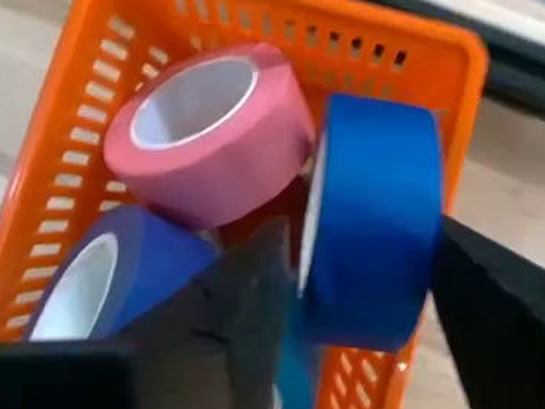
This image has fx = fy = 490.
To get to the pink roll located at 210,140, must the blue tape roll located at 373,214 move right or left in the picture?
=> Left.
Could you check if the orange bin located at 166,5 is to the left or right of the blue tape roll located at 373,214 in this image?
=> Left.
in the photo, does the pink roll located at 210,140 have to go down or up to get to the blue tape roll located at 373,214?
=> Down.
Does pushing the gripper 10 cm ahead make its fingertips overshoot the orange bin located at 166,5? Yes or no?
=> Yes.
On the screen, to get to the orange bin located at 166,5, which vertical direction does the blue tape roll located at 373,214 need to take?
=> Up.
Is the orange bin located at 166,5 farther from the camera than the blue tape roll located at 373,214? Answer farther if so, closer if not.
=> Farther.
